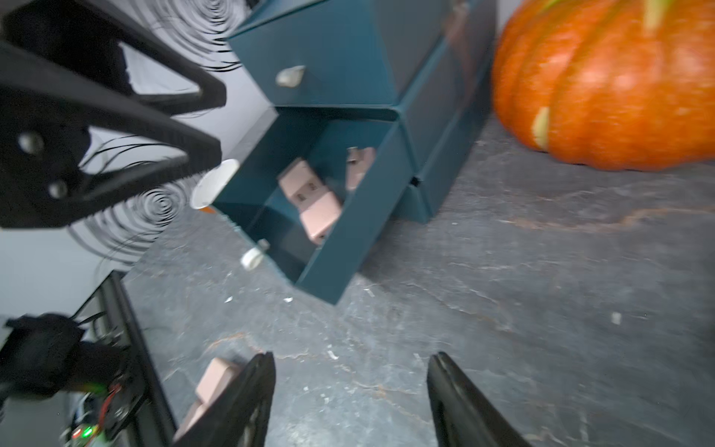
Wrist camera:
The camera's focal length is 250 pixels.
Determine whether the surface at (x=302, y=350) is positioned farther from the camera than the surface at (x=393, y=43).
Yes

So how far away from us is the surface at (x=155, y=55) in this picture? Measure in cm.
Approximately 14.4 centimeters

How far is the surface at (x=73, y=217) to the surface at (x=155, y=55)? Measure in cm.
Approximately 9.4 centimeters

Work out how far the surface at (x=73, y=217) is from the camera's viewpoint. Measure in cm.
Approximately 11.4 centimeters

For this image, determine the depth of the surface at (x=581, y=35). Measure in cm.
Approximately 18.7 centimeters

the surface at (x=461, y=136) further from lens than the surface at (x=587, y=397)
Yes

